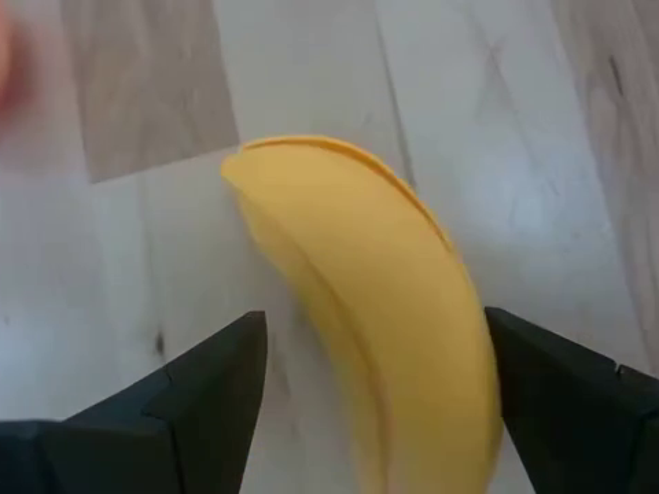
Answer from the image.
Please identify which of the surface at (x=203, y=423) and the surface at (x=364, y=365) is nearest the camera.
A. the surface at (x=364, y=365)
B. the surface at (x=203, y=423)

B.

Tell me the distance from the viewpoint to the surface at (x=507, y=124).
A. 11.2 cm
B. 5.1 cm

A.

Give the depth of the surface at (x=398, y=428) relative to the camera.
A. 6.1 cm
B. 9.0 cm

B.

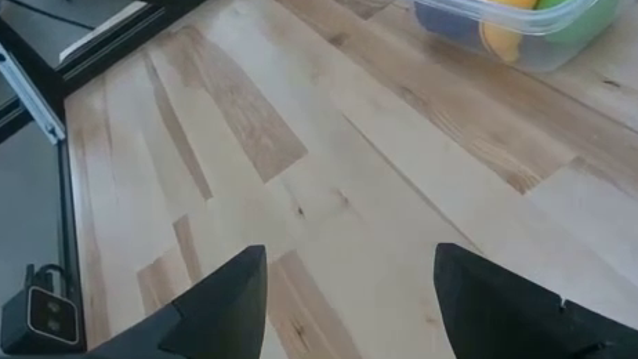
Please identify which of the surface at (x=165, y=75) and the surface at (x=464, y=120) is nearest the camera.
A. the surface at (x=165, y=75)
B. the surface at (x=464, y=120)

B.

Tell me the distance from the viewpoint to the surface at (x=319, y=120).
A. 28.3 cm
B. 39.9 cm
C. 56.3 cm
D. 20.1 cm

B.

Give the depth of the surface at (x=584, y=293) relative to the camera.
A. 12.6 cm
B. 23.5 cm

B.

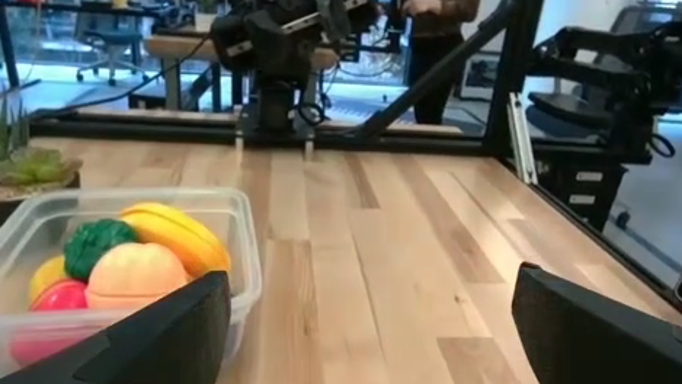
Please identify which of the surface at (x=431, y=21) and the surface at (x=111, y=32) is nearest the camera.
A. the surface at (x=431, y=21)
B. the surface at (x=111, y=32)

A.

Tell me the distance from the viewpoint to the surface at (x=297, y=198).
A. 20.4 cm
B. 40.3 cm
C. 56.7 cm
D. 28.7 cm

C.

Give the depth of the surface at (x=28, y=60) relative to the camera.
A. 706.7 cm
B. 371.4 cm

B.

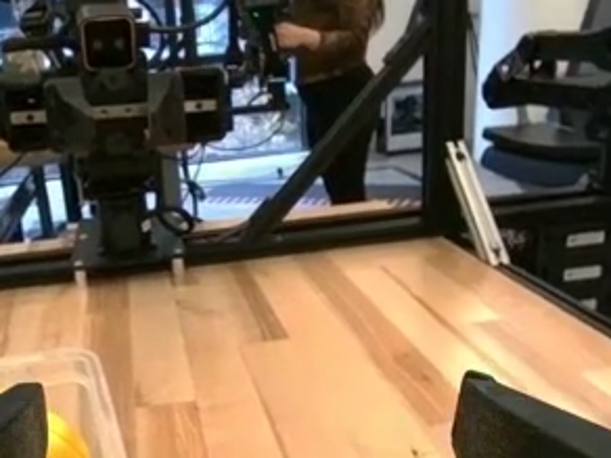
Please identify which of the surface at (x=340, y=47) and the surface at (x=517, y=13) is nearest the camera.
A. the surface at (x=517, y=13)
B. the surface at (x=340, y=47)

B.

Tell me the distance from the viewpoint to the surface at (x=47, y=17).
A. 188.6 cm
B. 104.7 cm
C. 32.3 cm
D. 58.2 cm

D.

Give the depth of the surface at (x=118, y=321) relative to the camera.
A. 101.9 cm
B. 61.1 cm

B.

